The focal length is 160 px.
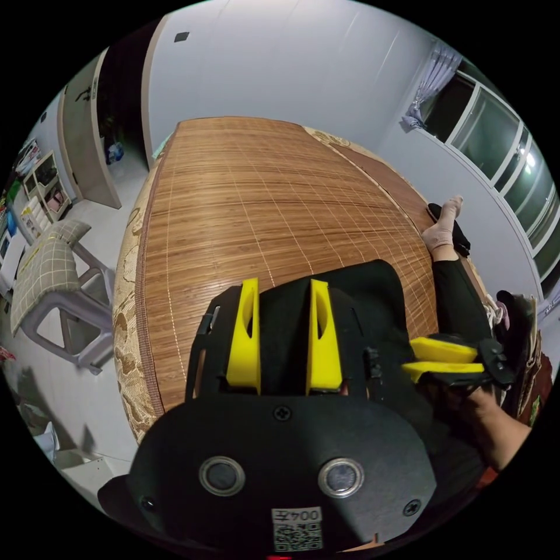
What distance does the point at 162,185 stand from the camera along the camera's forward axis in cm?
30.8

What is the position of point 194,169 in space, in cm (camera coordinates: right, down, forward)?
(-25.3, -33.6, 36.8)

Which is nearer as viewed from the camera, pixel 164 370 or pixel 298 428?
pixel 298 428

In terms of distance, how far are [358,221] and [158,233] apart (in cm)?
50.3

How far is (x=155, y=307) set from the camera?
195mm

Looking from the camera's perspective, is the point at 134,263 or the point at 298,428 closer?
the point at 298,428

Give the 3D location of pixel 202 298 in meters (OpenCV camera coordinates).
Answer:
(-0.116, 0.020, 0.223)

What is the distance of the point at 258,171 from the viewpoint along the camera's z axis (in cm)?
42.9

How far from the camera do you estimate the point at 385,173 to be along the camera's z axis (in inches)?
35.81

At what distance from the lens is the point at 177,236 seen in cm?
25.7

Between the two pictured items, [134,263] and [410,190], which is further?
[410,190]

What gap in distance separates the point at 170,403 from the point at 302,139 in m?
1.234

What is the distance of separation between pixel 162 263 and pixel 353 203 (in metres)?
0.559

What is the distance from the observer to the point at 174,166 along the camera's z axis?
358 mm

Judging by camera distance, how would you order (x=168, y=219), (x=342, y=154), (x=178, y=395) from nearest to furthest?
(x=178, y=395)
(x=168, y=219)
(x=342, y=154)

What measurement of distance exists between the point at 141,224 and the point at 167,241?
9.5cm

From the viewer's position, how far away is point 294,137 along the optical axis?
75.7 centimetres

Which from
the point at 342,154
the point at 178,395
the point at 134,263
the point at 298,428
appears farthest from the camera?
the point at 342,154

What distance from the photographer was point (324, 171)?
555 mm

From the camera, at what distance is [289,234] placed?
13.05 inches

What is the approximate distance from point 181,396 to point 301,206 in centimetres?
45.1

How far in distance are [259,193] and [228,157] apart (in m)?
0.253

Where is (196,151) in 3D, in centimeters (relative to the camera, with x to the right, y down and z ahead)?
(-31.1, -48.7, 43.1)
